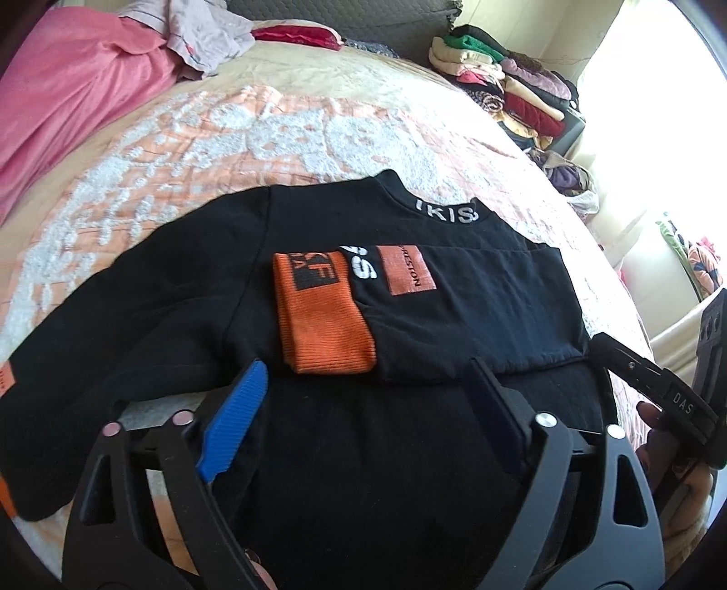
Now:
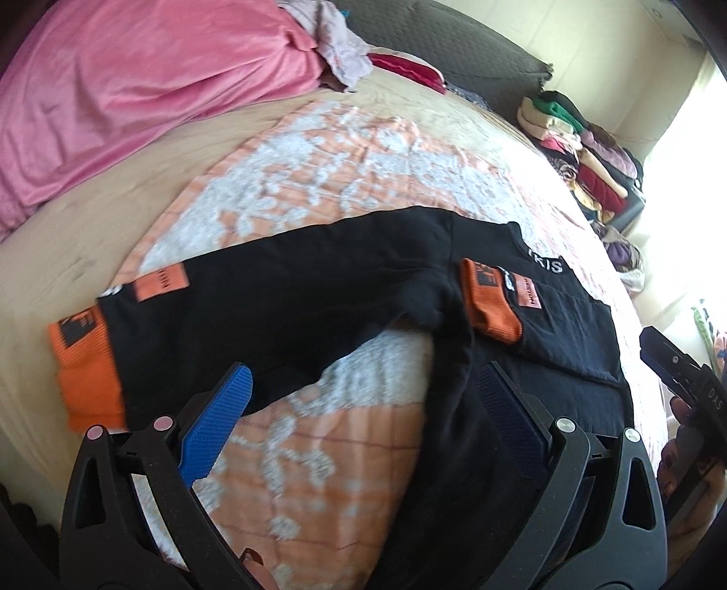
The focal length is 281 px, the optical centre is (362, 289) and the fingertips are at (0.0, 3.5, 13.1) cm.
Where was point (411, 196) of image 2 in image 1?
[223, 183]
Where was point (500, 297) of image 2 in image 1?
[341, 300]
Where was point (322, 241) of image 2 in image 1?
[94, 295]
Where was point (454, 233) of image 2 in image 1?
[272, 217]
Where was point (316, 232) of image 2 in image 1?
[91, 284]
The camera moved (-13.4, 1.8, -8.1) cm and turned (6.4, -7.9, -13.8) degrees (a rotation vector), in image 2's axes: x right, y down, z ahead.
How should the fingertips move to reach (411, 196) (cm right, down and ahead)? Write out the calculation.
Match in image 1: (223, 183)
Lens distortion: too large to triangulate
Depth by eye ≈ 33.4 cm
Right of the camera ≈ 6.1 cm
Down from the camera ≈ -11.6 cm
From the fingertips = (right, down, depth) − fingertips = (6.1, -11.6, 33.4) − (0.0, 3.5, 13.1) = (6.1, -15.1, 20.3) cm
If I closed now, would that point be between the fingertips? no
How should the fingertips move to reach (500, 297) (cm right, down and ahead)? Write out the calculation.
Match in image 1: (341, 300)
Lens distortion: too large to triangulate
Depth by eye ≈ 26.3 cm
Right of the camera ≈ 14.1 cm
Down from the camera ≈ 0.8 cm
From the fingertips = (right, down, depth) − fingertips = (14.1, 0.8, 26.3) − (0.0, 3.5, 13.1) = (14.1, -2.7, 13.2) cm
If I closed now, would that point be between the fingertips? no
